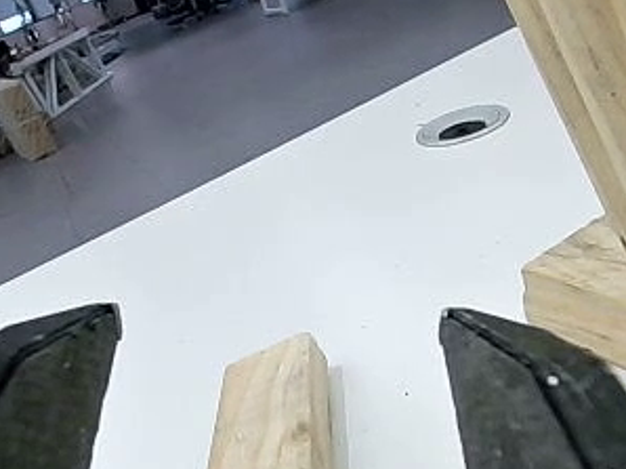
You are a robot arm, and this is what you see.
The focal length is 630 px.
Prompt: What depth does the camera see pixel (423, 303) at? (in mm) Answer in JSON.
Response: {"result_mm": 266}

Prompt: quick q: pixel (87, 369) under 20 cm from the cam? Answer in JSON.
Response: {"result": true}

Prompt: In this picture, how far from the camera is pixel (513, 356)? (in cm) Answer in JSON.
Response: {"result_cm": 7.6}

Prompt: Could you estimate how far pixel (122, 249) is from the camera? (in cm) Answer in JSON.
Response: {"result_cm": 43.3}

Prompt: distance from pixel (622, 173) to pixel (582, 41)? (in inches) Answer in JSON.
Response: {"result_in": 1.5}

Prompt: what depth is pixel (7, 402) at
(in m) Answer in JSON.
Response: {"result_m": 0.066}

